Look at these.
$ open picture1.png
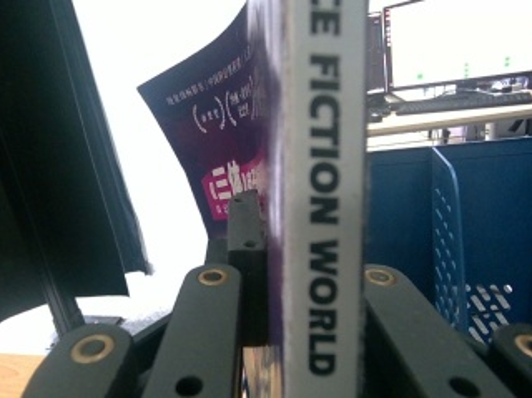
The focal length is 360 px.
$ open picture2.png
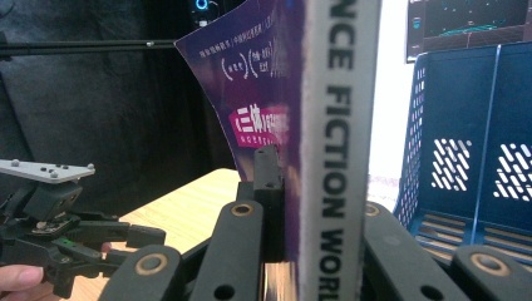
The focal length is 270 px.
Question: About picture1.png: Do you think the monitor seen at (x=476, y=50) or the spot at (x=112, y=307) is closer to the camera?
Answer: Checking the monitor seen at (x=476, y=50) against the spot at (x=112, y=307), the one with less depth is the monitor seen at (x=476, y=50).

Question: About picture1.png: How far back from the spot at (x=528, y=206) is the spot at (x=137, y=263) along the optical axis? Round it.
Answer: Compared with the spot at (x=528, y=206), the spot at (x=137, y=263) is farther from the lens by 6 feet.

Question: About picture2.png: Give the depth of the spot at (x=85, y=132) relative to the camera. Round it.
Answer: Judging by eye, the spot at (x=85, y=132) is 4 feet from the camera.

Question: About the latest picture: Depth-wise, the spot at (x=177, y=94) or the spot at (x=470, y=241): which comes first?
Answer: In the comparison between the spot at (x=177, y=94) and the spot at (x=470, y=241), the closer to the camera is the spot at (x=470, y=241).

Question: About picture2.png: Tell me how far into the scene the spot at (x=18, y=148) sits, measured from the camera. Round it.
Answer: Measured from the camera, the spot at (x=18, y=148) is 3 feet away.

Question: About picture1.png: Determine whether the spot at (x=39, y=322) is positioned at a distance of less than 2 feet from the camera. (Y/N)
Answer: N

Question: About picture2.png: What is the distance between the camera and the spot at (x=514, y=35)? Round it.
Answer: From where the picture was taken, the spot at (x=514, y=35) is about 5 feet away.

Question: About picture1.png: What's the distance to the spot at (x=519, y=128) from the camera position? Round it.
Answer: Measured from the camera, the spot at (x=519, y=128) is 5 feet away.

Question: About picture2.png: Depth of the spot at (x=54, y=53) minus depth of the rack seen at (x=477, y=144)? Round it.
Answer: Depth-wise, the spot at (x=54, y=53) exceeds the rack seen at (x=477, y=144) by 2 feet.

